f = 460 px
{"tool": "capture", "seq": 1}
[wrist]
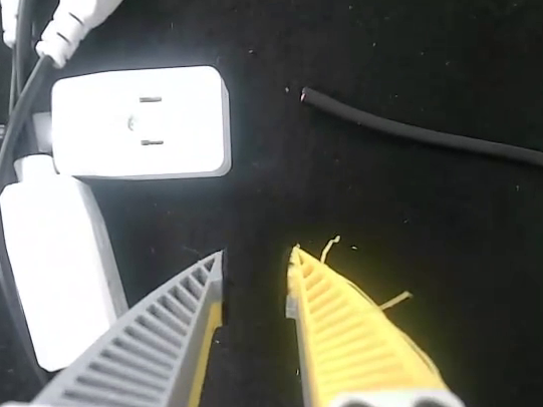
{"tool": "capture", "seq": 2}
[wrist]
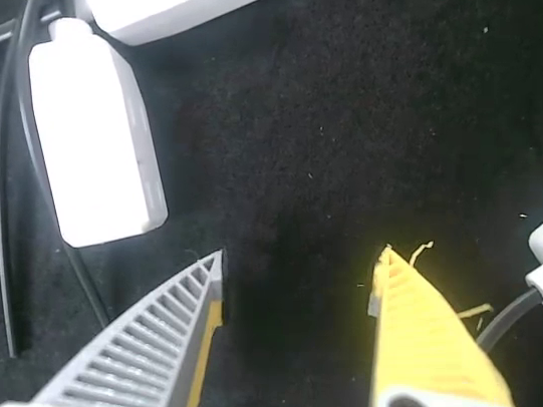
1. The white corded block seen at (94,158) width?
about 2.8 centimeters
